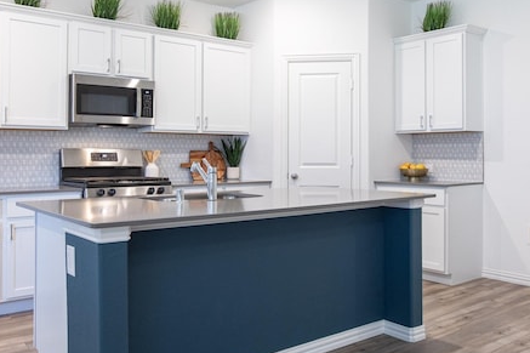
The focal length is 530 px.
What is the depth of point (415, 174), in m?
5.11
